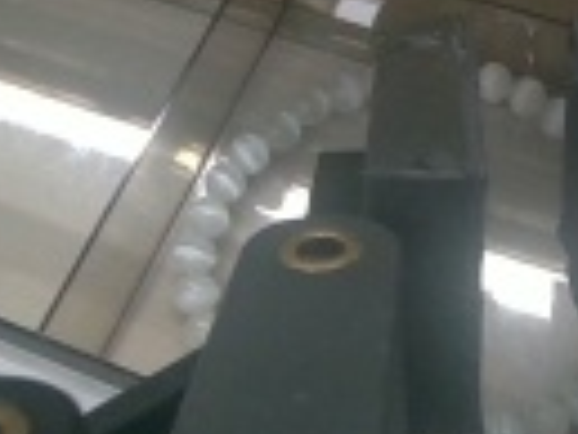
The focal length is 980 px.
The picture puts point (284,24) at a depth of 16.2 centimeters.
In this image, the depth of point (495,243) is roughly 14.1 centimeters.
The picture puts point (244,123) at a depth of 15.7 centimeters.
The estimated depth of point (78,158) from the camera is 16.0 centimeters.
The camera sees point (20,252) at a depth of 15.6 centimeters.
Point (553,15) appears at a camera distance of 15.2 centimeters.
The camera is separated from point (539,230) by 14.0 centimeters.
